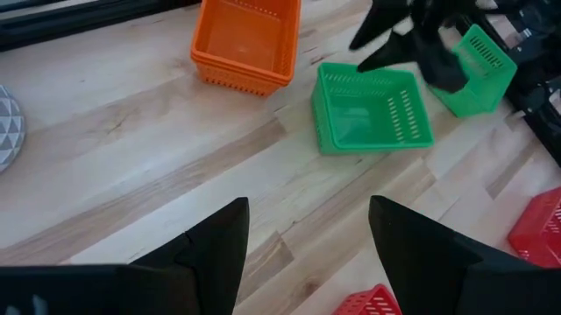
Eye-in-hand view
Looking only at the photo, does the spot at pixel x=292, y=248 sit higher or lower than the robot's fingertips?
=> Lower
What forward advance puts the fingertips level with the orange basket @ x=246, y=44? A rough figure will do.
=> Approx. 32 cm
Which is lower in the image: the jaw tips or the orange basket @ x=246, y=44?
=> The jaw tips
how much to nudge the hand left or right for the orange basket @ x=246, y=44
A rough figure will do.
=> 6 cm to the left
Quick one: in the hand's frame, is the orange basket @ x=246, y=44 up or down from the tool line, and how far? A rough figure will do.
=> 7 cm up
